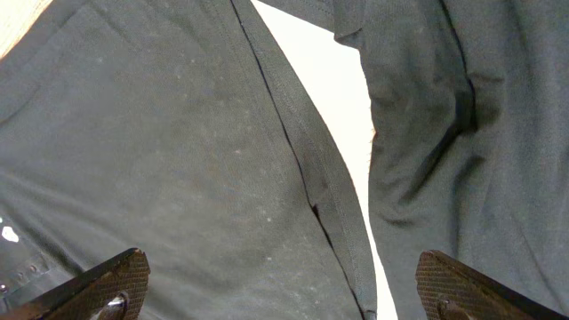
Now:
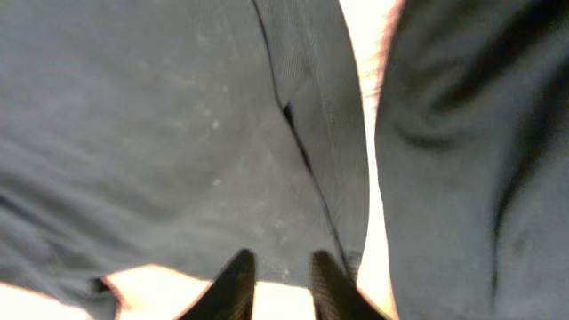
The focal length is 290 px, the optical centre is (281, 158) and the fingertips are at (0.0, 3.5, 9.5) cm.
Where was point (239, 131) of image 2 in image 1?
[284, 223]
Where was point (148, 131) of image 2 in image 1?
[222, 226]
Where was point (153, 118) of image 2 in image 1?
[227, 218]
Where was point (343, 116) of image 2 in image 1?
[349, 210]
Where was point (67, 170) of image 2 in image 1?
[156, 258]
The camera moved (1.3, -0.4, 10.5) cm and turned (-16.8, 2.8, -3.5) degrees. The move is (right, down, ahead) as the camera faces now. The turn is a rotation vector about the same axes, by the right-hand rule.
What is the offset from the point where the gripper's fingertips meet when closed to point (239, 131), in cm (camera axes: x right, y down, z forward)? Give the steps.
Match in image 1: (284, 223)
Lens distortion: small
Without the rotation = (284, 223) rotated by (16.8, -2.8, 3.5) degrees = (269, 137)
Disparity in x = 269 - 239 = 30 px
Pixels from centre = 269 - 281 = -12 px
Depth = (focal length · move right - pixels from centre · move ahead) / disparity = (290 · 1.3 - (-12) · 10.5) / 30 = (377 - (-126)) / 30 = 503 / 30 = 16.8 cm
Right of the camera = (x - centre x) · depth / focal length = (239 - 281) · 16.8 / 290 = -2.4 cm
Down from the camera = (y - centre y) · depth / focal length = (131 - 158) · 16.8 / 290 = -1.6 cm
From the fingertips = (right, down, depth) - fingertips = (-2.4, -1.6, 16.8) - (0.0, 3.5, 9.5) = (-2.4, -5.1, 7.3) cm
Between the fingers? no
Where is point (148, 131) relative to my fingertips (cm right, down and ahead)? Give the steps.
Match in image 1: (222, 226)
Lens distortion: small
Without the rotation = (222, 226) rotated by (16.8, -2.8, 3.5) degrees = (207, 136)
Disparity in x = 207 - 148 = 59 px
Pixels from centre = 207 - 281 = -74 px
Depth = (focal length · move right - pixels from centre · move ahead) / disparity = (290 · 1.3 - (-74) · 10.5) / 59 = (377 - (-777)) / 59 = 1154 / 59 = 19.6 cm
Right of the camera = (x - centre x) · depth / focal length = (148 - 281) · 19.6 / 290 = -9.0 cm
Down from the camera = (y - centre y) · depth / focal length = (131 - 158) · 19.6 / 290 = -1.8 cm
From the fingertips = (right, down, depth) - fingertips = (-9.0, -1.8, 19.6) - (0.0, 3.5, 9.5) = (-9.0, -5.3, 10.1) cm
Between the fingers? no
